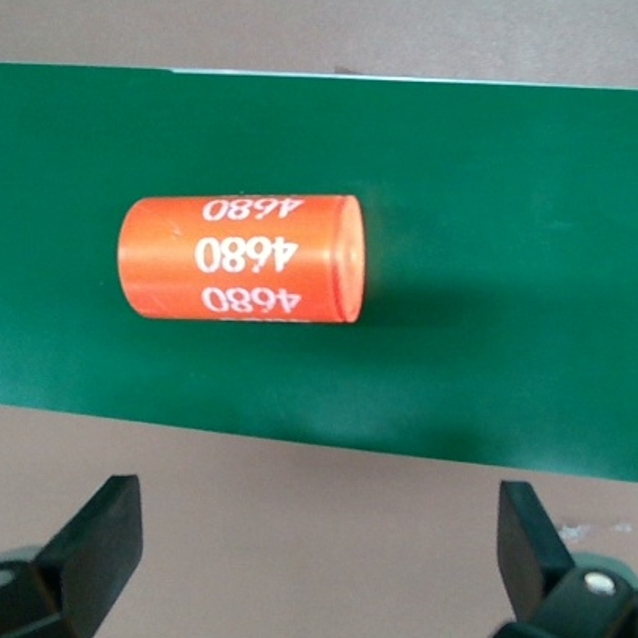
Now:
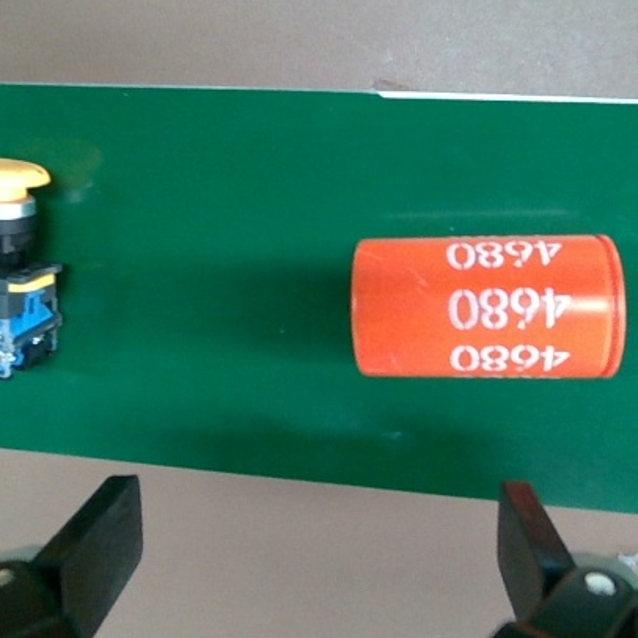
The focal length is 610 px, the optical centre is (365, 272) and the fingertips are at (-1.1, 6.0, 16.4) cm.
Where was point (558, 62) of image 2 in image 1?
[508, 54]
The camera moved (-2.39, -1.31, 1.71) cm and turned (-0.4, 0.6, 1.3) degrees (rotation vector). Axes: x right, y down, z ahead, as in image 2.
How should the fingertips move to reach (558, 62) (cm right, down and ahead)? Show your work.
Same point in image 1: (508, 54)
Lens distortion: small
Corrected for the turn = (508, 54) rotated by (0.4, -0.6, -1.3) degrees = (497, 47)
Shift in x = 497 - 558 = -61 px
Pixels from centre = 497 - 365 = 132 px
Depth = (focal length * move right - pixels from centre * move ahead) / shift = (610 * (-2.39) - 132 * 1.71) / (-61) = (-1457.9 - 225.72) / (-61) = -1683.62 / (-61) = 27.6 cm
Right of the camera = (x - centre x) * depth / focal length = (558 - 365) * 27.6 / 610 = 8.7 cm
Down from the camera = (y - centre y) * depth / focal length = (62 - 272) * 27.6 / 610 = -9.5 cm
From the fingertips = (right, down, depth) - fingertips = (8.7, -9.5, 27.6) - (-1.1, 6.0, 16.4) = (9.8, -15.5, 11.2) cm
If I closed now, would that point be between the fingertips? no
